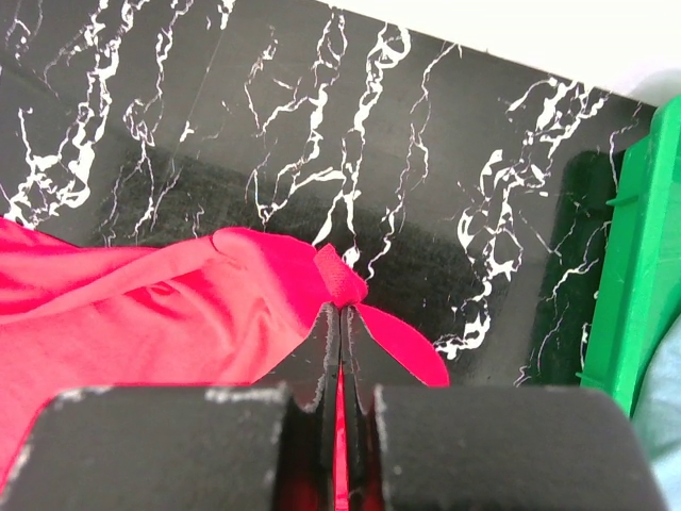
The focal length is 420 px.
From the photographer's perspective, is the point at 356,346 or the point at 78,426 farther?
the point at 356,346

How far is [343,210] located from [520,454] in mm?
286

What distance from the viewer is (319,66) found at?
0.319 m

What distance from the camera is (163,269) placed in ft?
0.975

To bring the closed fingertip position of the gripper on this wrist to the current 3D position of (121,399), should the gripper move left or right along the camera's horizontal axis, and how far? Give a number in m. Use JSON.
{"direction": "left", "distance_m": 0.017}

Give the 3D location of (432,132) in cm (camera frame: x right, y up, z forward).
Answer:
(6.6, 9.6, 31.4)

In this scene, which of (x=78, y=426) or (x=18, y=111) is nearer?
(x=78, y=426)

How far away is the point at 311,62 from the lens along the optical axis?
0.320m

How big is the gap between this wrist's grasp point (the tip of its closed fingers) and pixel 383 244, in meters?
0.166

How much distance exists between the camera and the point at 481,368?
0.303 meters

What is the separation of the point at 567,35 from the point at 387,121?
131 millimetres

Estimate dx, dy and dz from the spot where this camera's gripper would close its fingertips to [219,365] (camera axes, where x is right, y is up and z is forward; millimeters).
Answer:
(-89, -57, 152)

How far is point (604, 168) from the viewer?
309 millimetres

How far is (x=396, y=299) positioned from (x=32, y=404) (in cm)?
28.5

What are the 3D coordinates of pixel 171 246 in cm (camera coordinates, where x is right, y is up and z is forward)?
(-12.2, 1.0, 29.2)

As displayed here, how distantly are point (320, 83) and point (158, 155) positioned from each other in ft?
0.449

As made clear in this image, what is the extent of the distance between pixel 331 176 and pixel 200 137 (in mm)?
105

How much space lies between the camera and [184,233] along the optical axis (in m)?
0.315

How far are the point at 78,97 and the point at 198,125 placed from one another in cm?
10.0

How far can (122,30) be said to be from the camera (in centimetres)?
32.5

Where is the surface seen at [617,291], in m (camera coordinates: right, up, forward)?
(0.179, -0.020, 0.271)

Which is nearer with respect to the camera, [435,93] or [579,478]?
[579,478]

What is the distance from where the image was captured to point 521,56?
0.310 meters

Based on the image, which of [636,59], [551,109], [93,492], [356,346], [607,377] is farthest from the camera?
[551,109]

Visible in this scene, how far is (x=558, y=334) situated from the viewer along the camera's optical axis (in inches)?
11.92

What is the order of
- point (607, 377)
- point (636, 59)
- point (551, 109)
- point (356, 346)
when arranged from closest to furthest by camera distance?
1. point (356, 346)
2. point (607, 377)
3. point (636, 59)
4. point (551, 109)

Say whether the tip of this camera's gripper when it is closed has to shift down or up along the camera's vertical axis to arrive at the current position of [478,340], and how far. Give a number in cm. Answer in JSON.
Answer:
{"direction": "down", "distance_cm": 3.9}
